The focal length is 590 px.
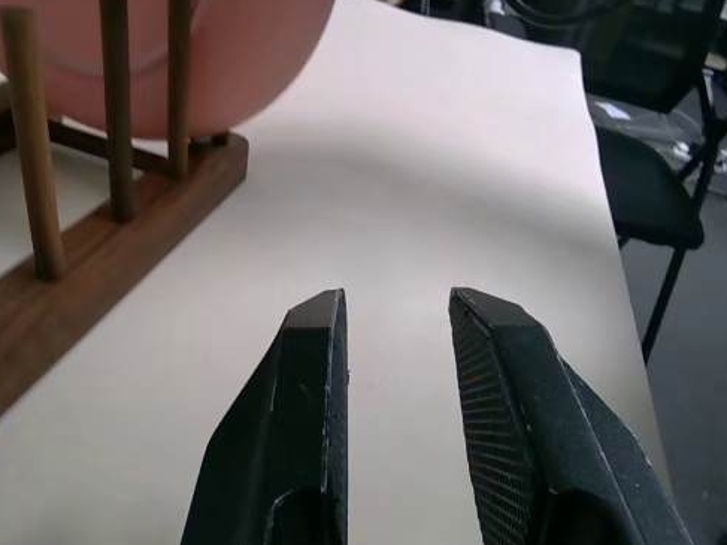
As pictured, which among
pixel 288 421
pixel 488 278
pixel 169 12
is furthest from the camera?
pixel 488 278

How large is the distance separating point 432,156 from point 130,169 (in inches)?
7.58

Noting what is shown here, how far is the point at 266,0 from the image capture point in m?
0.203

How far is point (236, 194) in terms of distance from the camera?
10.59 inches

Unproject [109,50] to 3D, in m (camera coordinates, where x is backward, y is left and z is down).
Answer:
(-0.171, 0.075, -0.066)

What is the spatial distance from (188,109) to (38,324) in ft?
0.351

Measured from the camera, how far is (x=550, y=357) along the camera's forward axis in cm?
7.4

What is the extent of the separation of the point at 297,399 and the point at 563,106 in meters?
0.464

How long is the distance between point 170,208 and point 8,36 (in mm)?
94

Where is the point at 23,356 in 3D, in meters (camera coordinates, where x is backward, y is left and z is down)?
(-0.158, 0.093, 0.023)

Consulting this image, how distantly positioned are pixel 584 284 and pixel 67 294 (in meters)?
0.213

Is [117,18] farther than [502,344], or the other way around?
[117,18]

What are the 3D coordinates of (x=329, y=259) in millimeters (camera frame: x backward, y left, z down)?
(-245, 14, -6)

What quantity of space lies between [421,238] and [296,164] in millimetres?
78

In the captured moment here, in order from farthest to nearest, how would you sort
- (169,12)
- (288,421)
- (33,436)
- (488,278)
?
(488,278)
(169,12)
(33,436)
(288,421)

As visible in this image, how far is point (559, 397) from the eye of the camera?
69mm

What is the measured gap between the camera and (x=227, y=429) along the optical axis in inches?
2.75

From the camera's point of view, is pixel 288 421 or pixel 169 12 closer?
pixel 288 421

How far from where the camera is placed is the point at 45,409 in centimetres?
16.1

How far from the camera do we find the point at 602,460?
0.206 feet

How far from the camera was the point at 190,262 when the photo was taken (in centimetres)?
22.5

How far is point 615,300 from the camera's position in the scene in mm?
268
